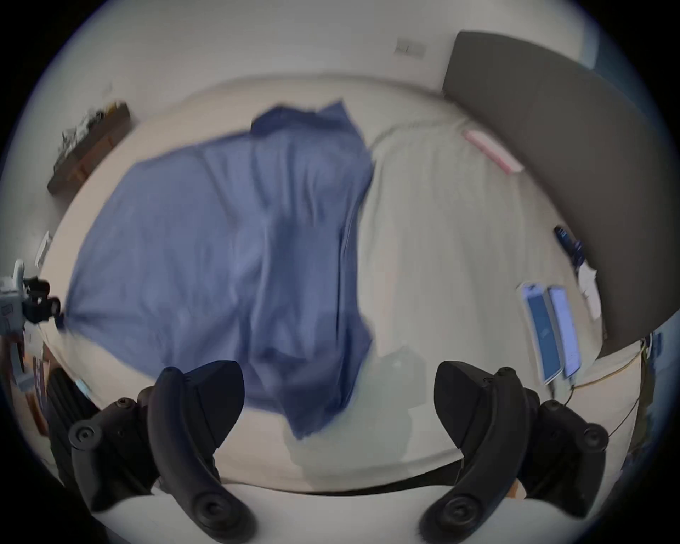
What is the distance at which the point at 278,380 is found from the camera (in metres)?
0.146

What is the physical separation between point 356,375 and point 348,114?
1.647 ft

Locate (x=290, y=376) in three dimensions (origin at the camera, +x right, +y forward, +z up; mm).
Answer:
(-42, 150, -87)

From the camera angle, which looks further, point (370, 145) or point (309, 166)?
point (370, 145)

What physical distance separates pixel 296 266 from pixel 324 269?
29mm

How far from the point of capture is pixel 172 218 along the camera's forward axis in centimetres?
21.4

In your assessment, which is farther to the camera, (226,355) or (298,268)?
(298,268)

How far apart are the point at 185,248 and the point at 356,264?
8.14 inches

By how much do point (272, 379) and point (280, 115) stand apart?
17.54 inches

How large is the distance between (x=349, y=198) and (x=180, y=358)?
268 millimetres

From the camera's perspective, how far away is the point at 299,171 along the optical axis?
264mm

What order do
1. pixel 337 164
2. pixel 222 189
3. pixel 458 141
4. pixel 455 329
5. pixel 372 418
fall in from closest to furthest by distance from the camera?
pixel 372 418 < pixel 455 329 < pixel 222 189 < pixel 337 164 < pixel 458 141

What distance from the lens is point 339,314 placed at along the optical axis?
0.181 metres

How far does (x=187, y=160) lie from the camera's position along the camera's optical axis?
27.5 centimetres

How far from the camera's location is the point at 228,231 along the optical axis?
0.211 meters

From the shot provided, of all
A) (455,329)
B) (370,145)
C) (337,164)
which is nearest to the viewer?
(455,329)

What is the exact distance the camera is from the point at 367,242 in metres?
0.220

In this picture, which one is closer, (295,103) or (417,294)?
(417,294)

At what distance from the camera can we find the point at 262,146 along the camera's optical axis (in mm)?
293

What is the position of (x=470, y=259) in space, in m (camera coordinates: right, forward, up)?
(0.170, 0.226, 0.016)

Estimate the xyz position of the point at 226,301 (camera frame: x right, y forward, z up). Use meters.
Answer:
(-0.110, 0.174, -0.029)

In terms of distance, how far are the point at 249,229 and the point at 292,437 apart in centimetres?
22.1

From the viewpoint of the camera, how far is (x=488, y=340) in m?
0.182
